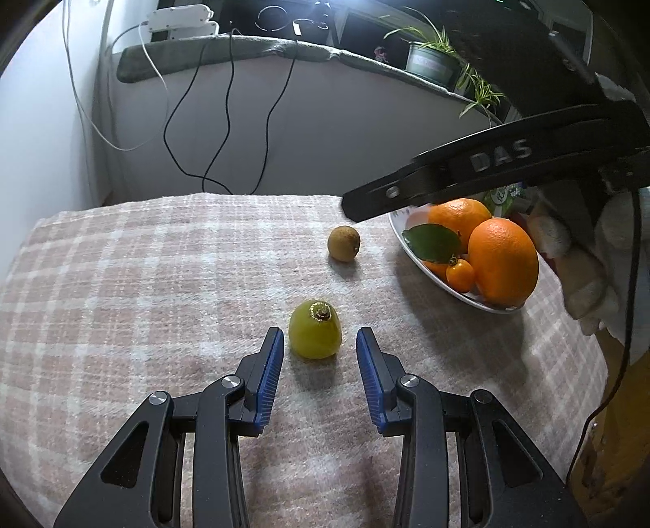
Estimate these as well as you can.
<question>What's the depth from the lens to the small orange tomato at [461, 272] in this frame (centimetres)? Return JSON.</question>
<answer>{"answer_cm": 17.4}</answer>
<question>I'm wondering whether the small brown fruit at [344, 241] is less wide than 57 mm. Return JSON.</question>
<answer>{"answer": true}</answer>
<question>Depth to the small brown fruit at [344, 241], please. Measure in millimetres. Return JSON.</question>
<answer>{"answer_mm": 197}</answer>
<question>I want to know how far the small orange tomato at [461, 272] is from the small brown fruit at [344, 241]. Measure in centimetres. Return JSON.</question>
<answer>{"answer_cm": 9.8}</answer>
